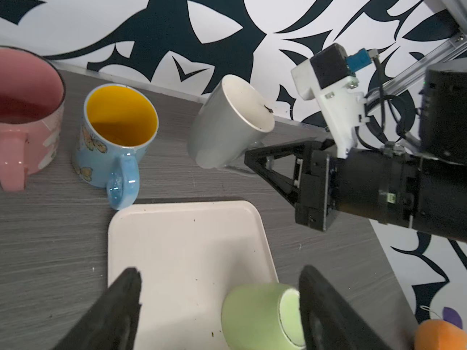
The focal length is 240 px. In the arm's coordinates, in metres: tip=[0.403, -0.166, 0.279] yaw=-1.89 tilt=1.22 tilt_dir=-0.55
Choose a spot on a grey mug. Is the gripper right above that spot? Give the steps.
Grey mug: at (231, 121)
Where the gripper would land: (90, 331)
Gap right in the image ≈ 0.054 m
Gap up in the image ≈ 0.156 m
Image right, in the arm's axes = (cos(yaw), sin(yaw)) = (cos(-1.89), sin(-1.89)) = (-0.314, -0.949)
Image up, in the arm's axes = (-sin(yaw), cos(yaw)) = (0.949, -0.314)
Move = gap right × image right + gap up × image up = 0.054 × (-0.314, -0.949) + 0.156 × (0.949, -0.314) = (0.131, -0.100) m
Target = tip + move = (0.403, -0.166) + (0.131, -0.100) = (0.534, -0.266) m
Distance to move = √(0.131² + (-0.100)²) = 0.165 m
Lined up (within 0.02 m)? 0.165 ≥ 0.02, so no
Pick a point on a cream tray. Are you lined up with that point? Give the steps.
Cream tray: at (184, 236)
Where the gripper would land: (90, 331)
Gap right in the image ≈ 0.100 m
Gap up in the image ≈ 0.113 m
Image right, in the arm's axes = (cos(yaw), sin(yaw)) = (cos(-1.89), sin(-1.89)) = (-0.314, -0.949)
Image up, in the arm's axes = (-sin(yaw), cos(yaw)) = (0.949, -0.314)
Move = gap right × image right + gap up × image up = 0.100 × (-0.314, -0.949) + 0.113 × (0.949, -0.314) = (0.076, -0.130) m
Target = tip + move = (0.403, -0.166) + (0.076, -0.130) = (0.479, -0.296) m
Distance to move = √(0.076² + (-0.130)²) = 0.151 m
Lined up (within 0.02 m)? 0.151 ≥ 0.02, so no
